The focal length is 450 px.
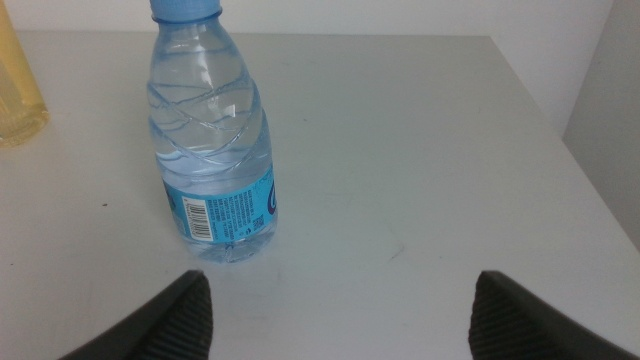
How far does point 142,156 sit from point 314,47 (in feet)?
0.93

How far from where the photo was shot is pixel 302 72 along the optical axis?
516 mm

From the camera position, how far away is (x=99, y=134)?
16.12 inches

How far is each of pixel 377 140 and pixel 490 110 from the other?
12.9 cm

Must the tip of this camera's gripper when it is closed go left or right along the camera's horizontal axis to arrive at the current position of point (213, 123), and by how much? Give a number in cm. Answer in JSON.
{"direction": "left", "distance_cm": 5.8}

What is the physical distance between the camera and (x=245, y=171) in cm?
24.9

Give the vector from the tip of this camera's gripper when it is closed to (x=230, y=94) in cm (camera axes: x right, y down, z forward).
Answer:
(-4.9, -7.6, 10.6)

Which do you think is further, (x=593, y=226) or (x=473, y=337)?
(x=593, y=226)

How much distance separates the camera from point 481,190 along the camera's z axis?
346 millimetres

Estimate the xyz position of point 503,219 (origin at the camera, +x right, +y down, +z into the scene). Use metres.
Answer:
(0.134, 0.026, 0.320)

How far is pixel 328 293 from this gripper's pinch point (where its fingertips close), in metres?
0.15

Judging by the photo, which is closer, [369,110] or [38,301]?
[38,301]

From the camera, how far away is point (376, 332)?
247mm

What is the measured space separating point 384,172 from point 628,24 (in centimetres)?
41.5

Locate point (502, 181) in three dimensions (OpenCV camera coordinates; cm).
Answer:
(14.8, 0.0, 35.5)

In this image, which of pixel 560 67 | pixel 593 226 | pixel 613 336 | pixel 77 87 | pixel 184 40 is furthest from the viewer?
pixel 560 67

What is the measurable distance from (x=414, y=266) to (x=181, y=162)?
0.15 metres

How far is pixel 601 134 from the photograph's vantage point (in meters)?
0.61

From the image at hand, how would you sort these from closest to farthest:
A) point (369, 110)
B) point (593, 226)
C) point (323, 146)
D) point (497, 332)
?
point (497, 332), point (593, 226), point (323, 146), point (369, 110)

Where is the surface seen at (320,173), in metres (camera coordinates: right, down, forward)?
(0.005, -0.007, 0.364)

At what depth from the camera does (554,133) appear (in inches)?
16.16

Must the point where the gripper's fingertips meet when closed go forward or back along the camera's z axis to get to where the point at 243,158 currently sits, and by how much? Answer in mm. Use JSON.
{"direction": "forward", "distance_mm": 125}

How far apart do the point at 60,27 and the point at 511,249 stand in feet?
1.99

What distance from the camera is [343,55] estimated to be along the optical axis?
554 mm

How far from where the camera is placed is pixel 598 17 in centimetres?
59.3

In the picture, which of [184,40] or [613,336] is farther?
[613,336]

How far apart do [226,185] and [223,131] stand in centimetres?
3.2
